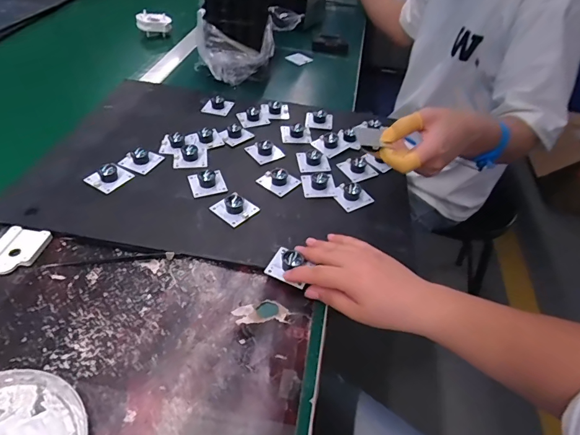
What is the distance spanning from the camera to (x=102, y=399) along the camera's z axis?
0.311m

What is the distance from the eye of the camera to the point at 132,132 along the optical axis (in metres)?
0.562

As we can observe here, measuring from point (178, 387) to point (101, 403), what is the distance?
0.193 feet

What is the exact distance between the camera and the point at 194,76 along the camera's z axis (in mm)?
703

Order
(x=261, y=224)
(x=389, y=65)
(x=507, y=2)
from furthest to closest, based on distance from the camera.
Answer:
(x=389, y=65)
(x=507, y=2)
(x=261, y=224)

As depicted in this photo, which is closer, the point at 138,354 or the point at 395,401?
the point at 138,354

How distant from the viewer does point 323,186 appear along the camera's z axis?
50.0 cm

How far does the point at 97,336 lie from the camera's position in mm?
349

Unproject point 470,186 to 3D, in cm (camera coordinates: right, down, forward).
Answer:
(37.8, -6.6, 81.3)

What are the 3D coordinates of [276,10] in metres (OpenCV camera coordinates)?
(-0.029, -0.434, 0.813)

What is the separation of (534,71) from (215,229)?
1.770 feet

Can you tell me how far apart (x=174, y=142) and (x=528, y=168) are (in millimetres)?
1679

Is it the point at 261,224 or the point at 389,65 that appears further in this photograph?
the point at 389,65

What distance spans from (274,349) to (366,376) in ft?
2.569

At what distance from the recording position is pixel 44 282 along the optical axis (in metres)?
0.383

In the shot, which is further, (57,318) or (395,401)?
(395,401)

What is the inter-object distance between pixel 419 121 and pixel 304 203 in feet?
0.538

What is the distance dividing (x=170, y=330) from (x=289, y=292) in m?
0.119

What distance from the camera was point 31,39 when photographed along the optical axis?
29.70 inches

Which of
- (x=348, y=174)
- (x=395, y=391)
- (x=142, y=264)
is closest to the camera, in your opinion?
(x=142, y=264)

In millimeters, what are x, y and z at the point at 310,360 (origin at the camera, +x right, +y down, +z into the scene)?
(19, 129, 350)

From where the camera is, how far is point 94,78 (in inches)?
32.34

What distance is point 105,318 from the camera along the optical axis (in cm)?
36.2
